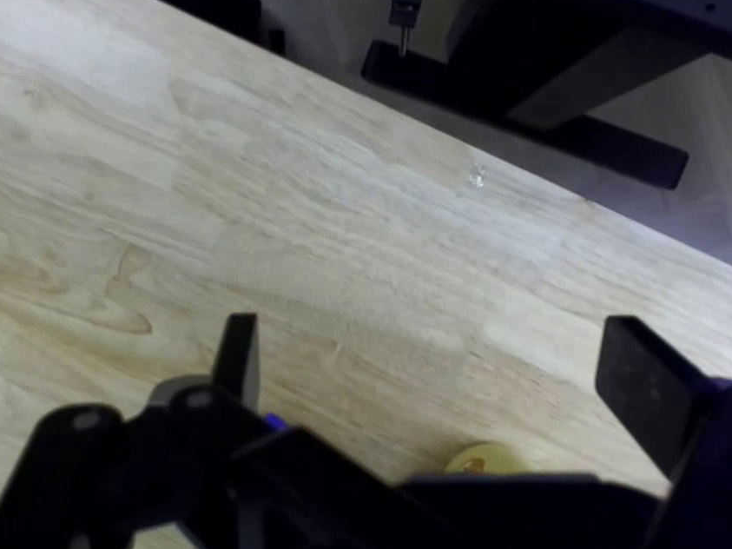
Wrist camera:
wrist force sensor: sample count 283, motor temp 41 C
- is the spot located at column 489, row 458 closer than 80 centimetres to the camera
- yes
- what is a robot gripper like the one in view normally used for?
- It's used for grasping and moving objects.
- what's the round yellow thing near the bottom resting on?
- It's resting on the light wooden surface.
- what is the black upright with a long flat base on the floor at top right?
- a furniture leg with its foot
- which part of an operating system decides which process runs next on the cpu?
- the scheduler
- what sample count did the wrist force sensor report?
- 283
